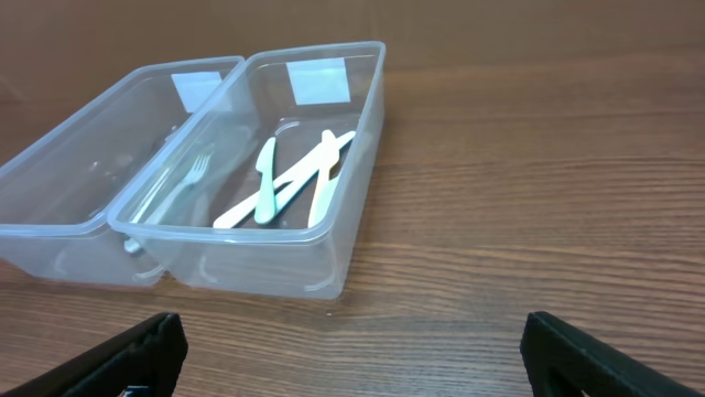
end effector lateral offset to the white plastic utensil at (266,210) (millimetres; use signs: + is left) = +89
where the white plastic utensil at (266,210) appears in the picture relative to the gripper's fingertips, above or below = above
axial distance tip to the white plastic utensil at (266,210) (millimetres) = 263
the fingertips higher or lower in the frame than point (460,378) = higher
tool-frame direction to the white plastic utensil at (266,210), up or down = down
